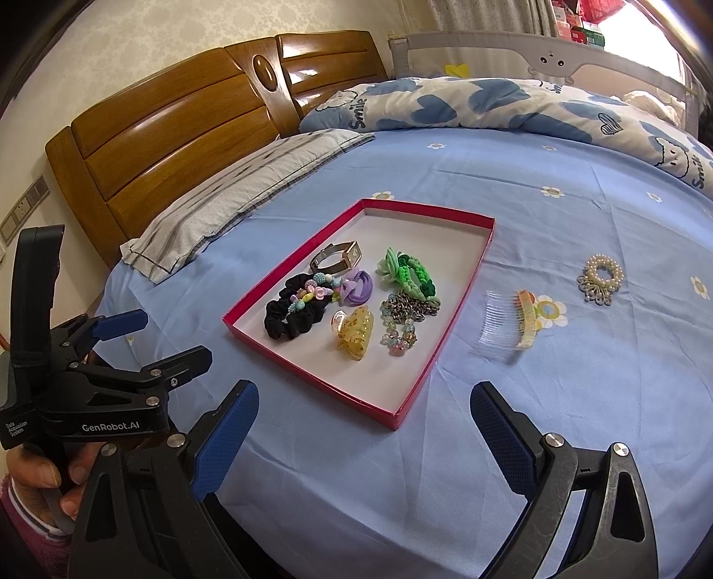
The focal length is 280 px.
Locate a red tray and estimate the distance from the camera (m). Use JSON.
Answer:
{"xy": [312, 379], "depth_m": 0.205}

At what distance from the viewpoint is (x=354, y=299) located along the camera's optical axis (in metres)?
0.284

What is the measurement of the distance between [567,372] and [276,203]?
1.940 feet

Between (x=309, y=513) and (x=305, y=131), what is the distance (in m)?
1.091

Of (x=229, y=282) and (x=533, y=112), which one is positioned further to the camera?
(x=533, y=112)

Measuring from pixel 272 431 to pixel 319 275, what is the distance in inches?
6.71

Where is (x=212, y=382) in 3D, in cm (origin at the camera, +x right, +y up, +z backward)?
(-15.6, -8.0, -24.7)

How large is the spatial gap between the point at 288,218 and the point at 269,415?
0.379m

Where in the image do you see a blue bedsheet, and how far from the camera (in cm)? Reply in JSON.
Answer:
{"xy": [453, 460], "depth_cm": 15.9}

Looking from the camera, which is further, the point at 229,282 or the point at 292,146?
the point at 292,146

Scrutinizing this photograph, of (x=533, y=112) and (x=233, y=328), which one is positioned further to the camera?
(x=533, y=112)

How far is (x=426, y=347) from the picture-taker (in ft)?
0.766

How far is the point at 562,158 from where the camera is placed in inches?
18.60

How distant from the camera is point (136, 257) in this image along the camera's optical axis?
488mm

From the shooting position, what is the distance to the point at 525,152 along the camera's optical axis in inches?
20.42

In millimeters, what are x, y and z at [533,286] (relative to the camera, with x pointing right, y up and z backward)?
(186, 22, -257)

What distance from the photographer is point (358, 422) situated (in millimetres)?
195

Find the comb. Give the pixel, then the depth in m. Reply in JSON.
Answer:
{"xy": [513, 323], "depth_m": 0.230}

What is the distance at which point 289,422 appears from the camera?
0.670ft

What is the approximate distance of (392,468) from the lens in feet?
0.539
